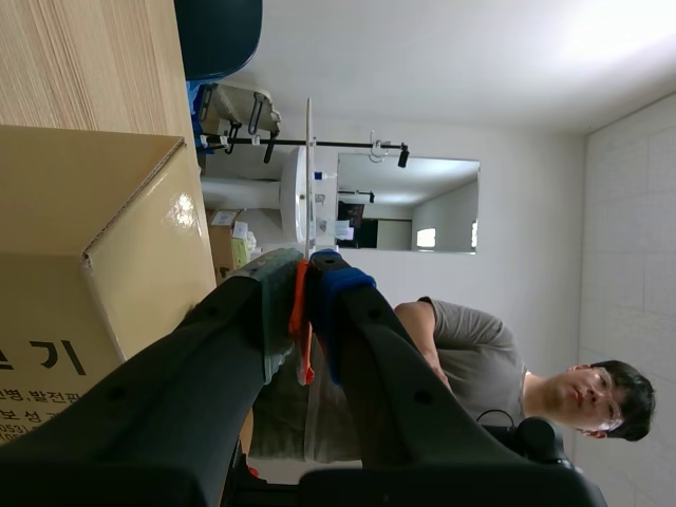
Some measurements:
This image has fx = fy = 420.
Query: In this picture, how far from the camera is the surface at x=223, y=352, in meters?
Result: About 0.081 m.
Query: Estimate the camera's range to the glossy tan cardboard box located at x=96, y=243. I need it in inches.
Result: About 5.2 in.
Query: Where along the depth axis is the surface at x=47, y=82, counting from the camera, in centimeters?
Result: About 24.8 cm.
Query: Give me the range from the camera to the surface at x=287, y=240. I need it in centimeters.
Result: About 243.2 cm.
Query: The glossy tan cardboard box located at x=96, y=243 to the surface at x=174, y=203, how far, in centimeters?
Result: About 6.3 cm.
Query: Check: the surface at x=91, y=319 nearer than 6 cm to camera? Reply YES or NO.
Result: NO.
